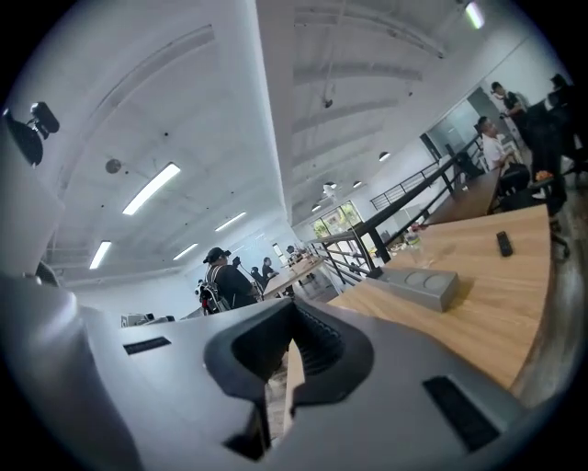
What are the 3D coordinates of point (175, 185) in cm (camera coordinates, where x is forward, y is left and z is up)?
(248.9, 272.1, 105.5)

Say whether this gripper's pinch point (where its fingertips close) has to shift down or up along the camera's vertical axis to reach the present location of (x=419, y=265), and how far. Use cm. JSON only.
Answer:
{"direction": "down", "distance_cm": 10.0}

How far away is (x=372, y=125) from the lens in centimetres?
435.0

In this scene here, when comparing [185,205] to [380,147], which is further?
[380,147]

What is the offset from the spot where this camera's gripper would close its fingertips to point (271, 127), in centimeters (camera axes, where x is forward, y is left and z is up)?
(101.1, 21.6, 103.2)

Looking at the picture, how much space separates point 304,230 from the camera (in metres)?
7.701

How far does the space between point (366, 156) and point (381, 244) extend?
297.99 inches

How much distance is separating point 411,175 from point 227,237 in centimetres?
846.1

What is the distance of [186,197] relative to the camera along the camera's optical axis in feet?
9.864

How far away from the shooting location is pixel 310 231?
769.1 cm

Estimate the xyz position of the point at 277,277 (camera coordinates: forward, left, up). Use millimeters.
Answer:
(2501, 340, -840)

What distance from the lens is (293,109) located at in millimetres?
2466

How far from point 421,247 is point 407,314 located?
31.2 centimetres

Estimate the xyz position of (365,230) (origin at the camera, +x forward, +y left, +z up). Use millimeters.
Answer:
(1007, -537, 12)

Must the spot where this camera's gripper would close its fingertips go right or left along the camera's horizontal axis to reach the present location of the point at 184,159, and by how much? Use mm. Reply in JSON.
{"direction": "left", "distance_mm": 2163}

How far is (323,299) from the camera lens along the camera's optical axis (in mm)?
2343

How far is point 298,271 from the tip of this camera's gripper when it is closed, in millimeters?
1982

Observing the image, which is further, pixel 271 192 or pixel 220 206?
pixel 271 192

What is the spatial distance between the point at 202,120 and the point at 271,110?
178.2 cm

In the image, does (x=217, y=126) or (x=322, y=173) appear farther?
(x=322, y=173)

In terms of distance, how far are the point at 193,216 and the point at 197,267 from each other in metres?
2.195

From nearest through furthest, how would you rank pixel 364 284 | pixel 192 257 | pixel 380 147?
pixel 364 284 → pixel 192 257 → pixel 380 147

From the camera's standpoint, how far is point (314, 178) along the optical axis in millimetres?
6116

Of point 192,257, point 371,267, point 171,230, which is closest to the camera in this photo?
point 371,267

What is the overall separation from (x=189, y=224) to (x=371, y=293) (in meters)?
5.551

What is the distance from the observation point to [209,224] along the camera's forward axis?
196.44 inches

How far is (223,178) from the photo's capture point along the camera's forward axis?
343.6 centimetres
